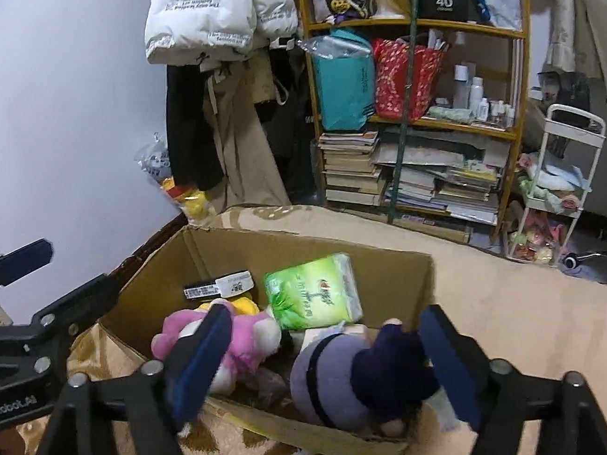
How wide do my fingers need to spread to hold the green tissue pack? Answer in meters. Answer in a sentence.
The green tissue pack is approximately 0.052 m in width.
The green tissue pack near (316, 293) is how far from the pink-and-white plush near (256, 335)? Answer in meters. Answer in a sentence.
Taking depth into account, the pink-and-white plush near (256, 335) and the green tissue pack near (316, 293) are 0.058 m apart.
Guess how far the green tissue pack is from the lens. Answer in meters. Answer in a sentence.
The green tissue pack lies at roughly 0.219 m from the camera.
